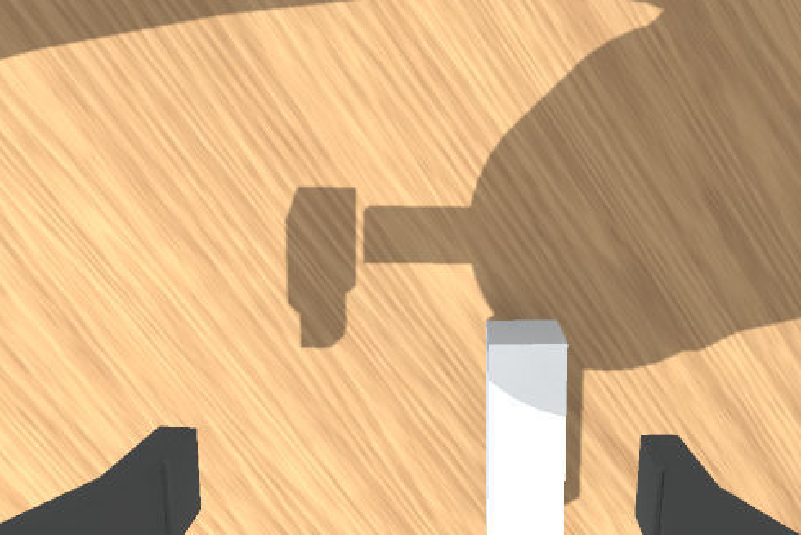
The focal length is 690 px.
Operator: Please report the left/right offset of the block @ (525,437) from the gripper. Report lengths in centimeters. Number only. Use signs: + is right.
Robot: +2.7
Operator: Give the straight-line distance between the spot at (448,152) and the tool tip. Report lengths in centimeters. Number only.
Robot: 9.2
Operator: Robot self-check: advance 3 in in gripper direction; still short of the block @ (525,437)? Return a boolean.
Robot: false
